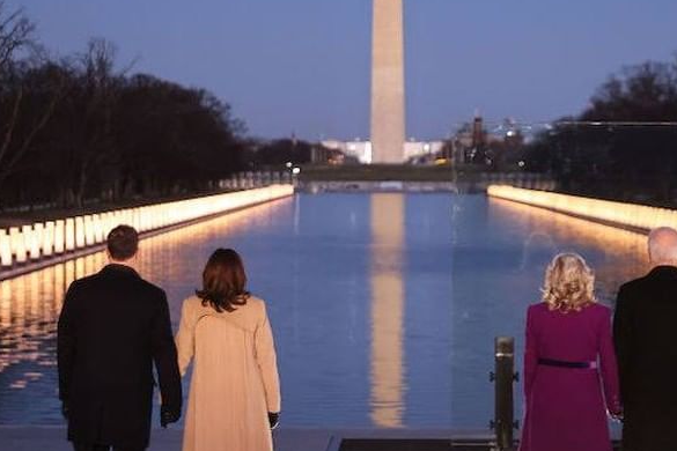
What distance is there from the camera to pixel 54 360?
20.4 metres

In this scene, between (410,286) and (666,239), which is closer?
(666,239)

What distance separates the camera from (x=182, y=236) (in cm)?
5151

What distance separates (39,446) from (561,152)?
4.29 metres

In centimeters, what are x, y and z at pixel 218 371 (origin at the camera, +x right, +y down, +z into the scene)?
(-56, 69, 853)

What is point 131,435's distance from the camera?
8.50 m

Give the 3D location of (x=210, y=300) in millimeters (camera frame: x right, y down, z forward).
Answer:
(-598, 348, 8486)

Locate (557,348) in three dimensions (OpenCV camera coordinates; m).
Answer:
(1.00, 0.56, 8.27)

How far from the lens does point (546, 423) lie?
8.37 meters

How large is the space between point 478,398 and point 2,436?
3.63m

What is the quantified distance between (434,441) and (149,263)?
27349 mm

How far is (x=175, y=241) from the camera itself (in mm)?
48323

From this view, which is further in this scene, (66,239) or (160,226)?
(160,226)

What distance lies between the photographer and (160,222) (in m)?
57.3

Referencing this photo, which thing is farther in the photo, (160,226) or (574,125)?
(160,226)

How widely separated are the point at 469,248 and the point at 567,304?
4574mm

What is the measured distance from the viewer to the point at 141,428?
28.0ft

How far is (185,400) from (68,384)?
26.9ft

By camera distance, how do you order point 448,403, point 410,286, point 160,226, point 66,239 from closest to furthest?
point 448,403 < point 410,286 < point 66,239 < point 160,226

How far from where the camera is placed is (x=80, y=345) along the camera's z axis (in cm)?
851

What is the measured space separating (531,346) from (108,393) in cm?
198

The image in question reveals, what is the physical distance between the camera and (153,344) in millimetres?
8520

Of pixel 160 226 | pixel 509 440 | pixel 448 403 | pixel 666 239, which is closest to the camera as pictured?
pixel 666 239
